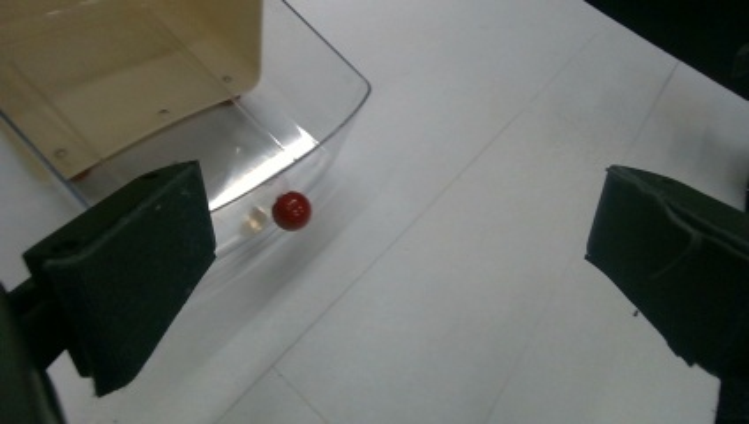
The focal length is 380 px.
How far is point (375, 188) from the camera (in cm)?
24.0
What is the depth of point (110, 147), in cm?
18.8
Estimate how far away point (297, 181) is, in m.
0.228
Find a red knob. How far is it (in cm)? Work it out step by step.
Location: (292, 207)
Opposite edges: (278, 198), (304, 224)
Apparent size = √((304 − 278)² + (224 − 198)²) = 37 px
Physical size ≈ 1.6 cm
Depth = focal length × physical size / apparent size = 380 × 1.6 / 37 = 16.4 cm
